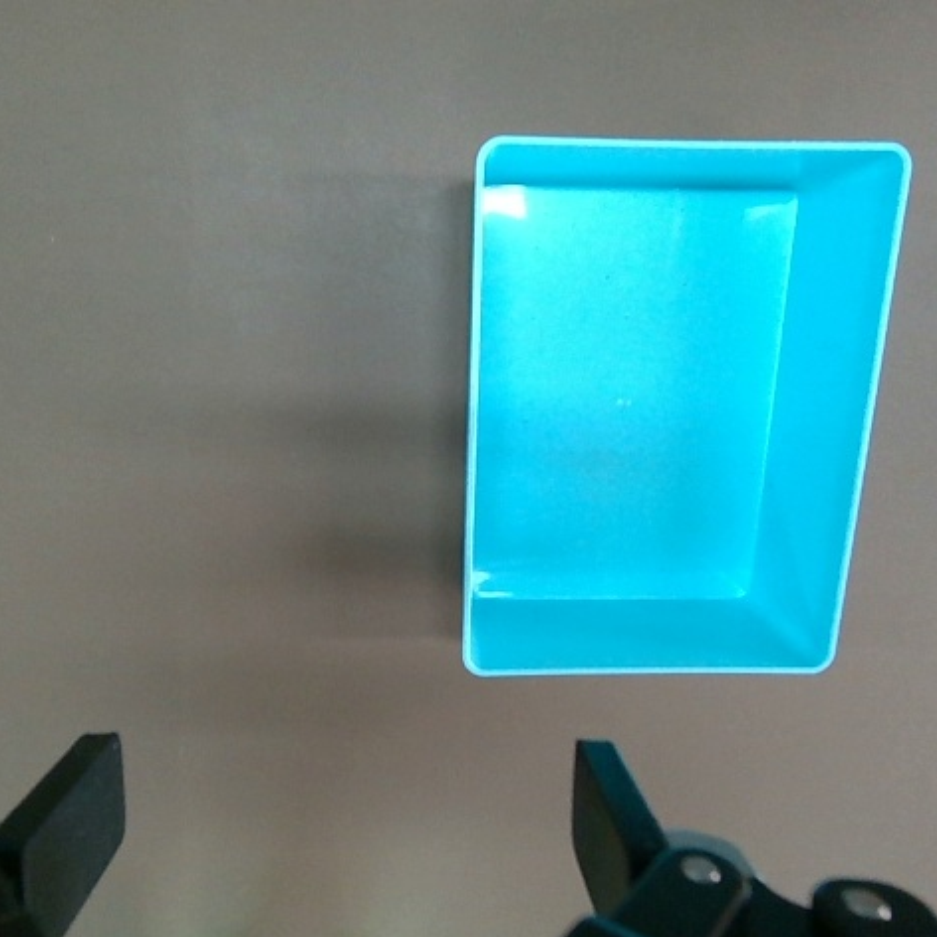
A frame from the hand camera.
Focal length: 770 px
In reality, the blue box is 24.9 cm wide.
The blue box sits 53.0 cm from the camera.
